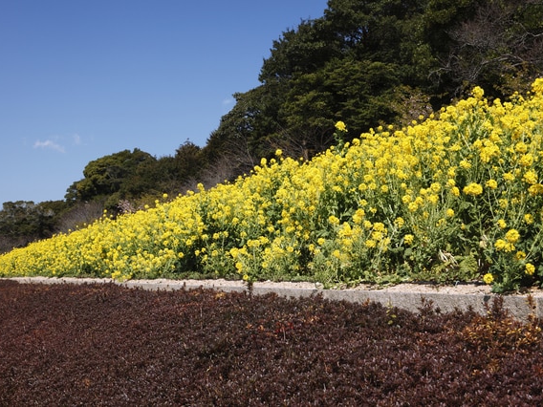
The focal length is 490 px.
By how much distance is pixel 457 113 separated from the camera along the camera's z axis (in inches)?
198

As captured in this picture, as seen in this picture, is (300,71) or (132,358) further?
(300,71)

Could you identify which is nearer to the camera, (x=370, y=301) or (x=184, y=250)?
(x=370, y=301)

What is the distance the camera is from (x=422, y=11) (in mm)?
29607

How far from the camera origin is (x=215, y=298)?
4.57 m

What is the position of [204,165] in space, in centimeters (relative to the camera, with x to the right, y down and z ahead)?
(-478, -268, 3506)

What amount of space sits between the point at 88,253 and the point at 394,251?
7738 millimetres

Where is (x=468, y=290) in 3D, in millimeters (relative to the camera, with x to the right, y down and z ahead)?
(1345, 596, 3347)

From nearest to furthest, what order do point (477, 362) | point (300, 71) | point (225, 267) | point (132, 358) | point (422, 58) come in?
1. point (477, 362)
2. point (132, 358)
3. point (225, 267)
4. point (422, 58)
5. point (300, 71)

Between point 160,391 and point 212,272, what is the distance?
348 centimetres

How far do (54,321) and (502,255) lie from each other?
453 centimetres

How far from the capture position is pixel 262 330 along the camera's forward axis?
342 cm

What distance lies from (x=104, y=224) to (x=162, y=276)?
538 cm

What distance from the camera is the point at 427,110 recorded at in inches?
604

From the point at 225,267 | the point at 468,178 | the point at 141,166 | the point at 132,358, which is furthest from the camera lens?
the point at 141,166

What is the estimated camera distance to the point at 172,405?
2869mm

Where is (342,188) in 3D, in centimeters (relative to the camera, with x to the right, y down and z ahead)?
(78, -16, 538)

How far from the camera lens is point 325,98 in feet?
85.8

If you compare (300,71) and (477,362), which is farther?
(300,71)

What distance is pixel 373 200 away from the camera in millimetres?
4917

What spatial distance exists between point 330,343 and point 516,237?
1386 mm

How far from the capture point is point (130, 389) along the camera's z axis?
3.18m

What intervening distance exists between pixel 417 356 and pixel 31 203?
43669 mm
